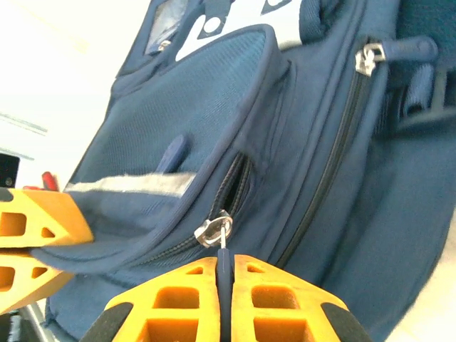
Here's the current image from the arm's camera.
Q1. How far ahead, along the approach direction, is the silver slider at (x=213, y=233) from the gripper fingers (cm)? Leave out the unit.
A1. 1.8

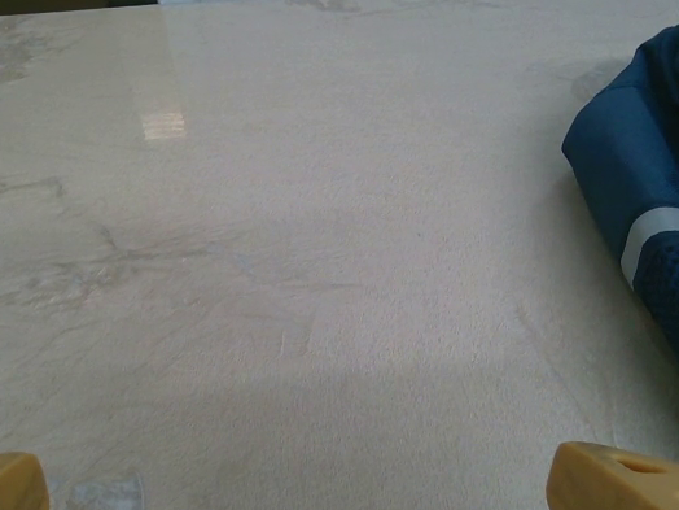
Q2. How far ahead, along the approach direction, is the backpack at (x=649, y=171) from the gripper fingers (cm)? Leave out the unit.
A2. 12.1

